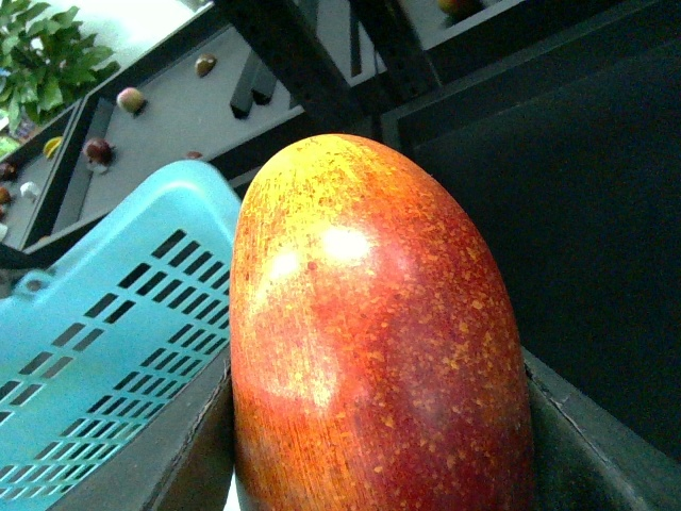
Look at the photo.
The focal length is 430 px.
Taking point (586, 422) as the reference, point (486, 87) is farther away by 21 inches.
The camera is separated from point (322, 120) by 28 inches.
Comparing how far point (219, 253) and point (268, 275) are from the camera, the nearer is point (268, 275).
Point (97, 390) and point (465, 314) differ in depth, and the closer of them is point (465, 314).
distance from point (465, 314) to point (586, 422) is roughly 1 inch
